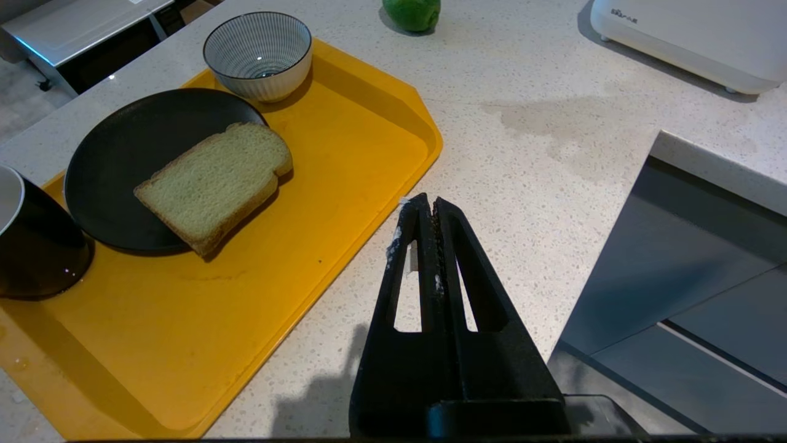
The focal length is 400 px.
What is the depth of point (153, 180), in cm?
38.1
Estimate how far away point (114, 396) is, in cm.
30.5
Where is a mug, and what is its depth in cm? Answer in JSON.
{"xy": [31, 246], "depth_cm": 30.8}
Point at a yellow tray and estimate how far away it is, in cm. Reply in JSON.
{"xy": [369, 135], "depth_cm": 45.3}
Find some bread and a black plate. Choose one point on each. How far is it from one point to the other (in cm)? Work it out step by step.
Bread: at (215, 181), depth ≈ 37.5 cm
Black plate: at (123, 154), depth ≈ 42.1 cm
Offset in the image plane ≈ 12.1 cm
Depth offset = 42.1 − 37.5 = 4.6 cm
Total distance = √(offset in the image plane² + depth offset²) = √(12.1² + 4.6²) = 12.9 cm
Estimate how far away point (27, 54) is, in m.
1.409
